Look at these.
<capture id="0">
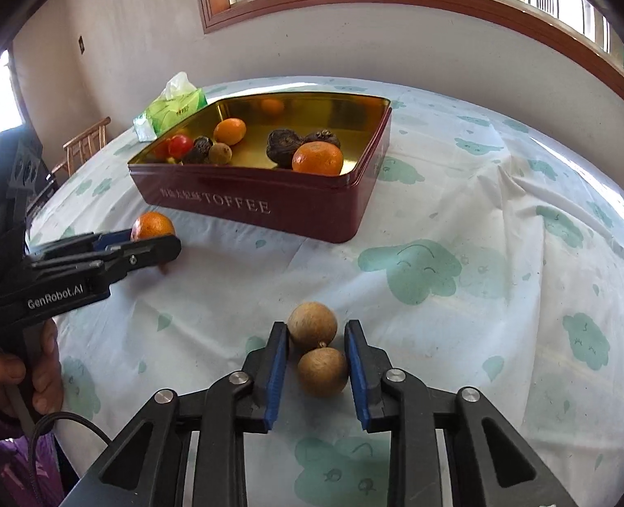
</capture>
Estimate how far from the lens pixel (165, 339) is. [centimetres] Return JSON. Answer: {"answer_cm": 12.9}
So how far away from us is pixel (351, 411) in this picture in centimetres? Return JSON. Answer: {"answer_cm": 9.9}
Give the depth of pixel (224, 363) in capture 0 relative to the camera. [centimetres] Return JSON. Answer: {"answer_cm": 11.9}
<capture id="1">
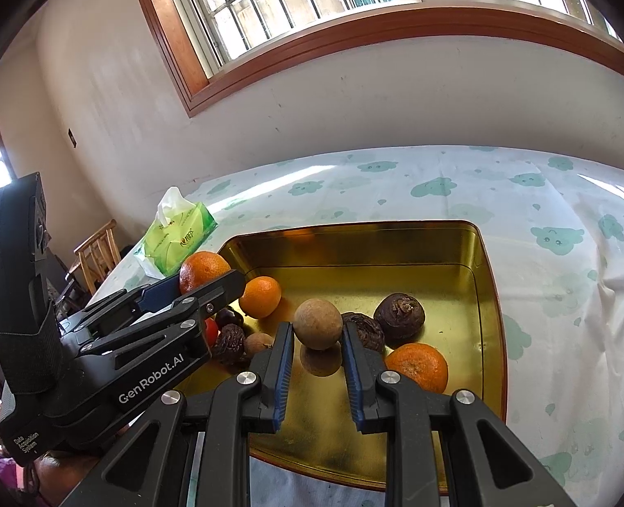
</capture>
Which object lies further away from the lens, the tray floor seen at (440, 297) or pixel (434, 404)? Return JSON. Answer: {"answer": "tray floor seen at (440, 297)"}
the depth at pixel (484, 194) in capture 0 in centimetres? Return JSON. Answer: {"answer_cm": 17.4}
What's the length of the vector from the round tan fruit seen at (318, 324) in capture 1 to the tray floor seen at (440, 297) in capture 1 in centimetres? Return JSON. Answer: {"answer_cm": 12.2}
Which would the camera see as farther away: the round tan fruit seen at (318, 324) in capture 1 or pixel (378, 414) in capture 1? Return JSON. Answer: {"answer": "round tan fruit seen at (318, 324) in capture 1"}
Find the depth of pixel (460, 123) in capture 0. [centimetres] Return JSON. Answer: {"answer_cm": 29.9}
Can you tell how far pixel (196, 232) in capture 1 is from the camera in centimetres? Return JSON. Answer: {"answer_cm": 37.2}
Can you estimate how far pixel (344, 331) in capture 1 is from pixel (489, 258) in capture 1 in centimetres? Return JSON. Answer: {"answer_cm": 16.9}
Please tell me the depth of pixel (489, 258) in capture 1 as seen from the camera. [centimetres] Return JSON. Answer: {"answer_cm": 18.8}
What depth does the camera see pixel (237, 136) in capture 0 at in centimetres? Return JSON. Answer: {"answer_cm": 26.8}
